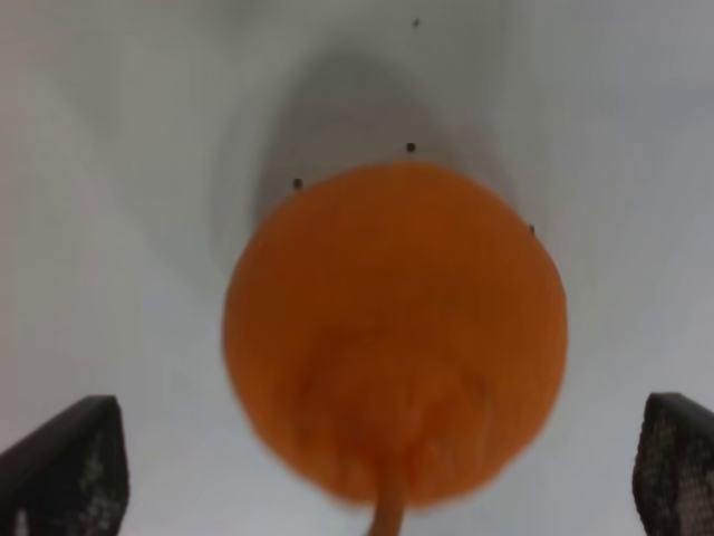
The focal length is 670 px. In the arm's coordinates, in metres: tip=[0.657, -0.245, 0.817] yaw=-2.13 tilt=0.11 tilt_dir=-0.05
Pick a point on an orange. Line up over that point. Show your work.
Orange: at (395, 328)
Where the gripper would land: (381, 411)
Offset right in the image ~ 0.003 m
Offset up in the image ~ 0.012 m
Image right, in the arm's axes = (cos(yaw), sin(yaw)) = (cos(-2.13), sin(-2.13)) = (-0.531, -0.848)
Image up, in the arm's axes = (-sin(yaw), cos(yaw)) = (0.848, -0.531)
Move = offset right * image right + offset up * image up = 0.003 * (-0.531, -0.848) + 0.012 * (0.848, -0.531) = (0.009, -0.009) m
Goal = tip + move = (0.657, -0.245) + (0.009, -0.009) = (0.666, -0.254) m
Distance to move = sqrt(0.009**2 + (-0.009)**2) = 0.013 m
Lined up already (within 0.02 m)? 0.013 < 0.02, so yes
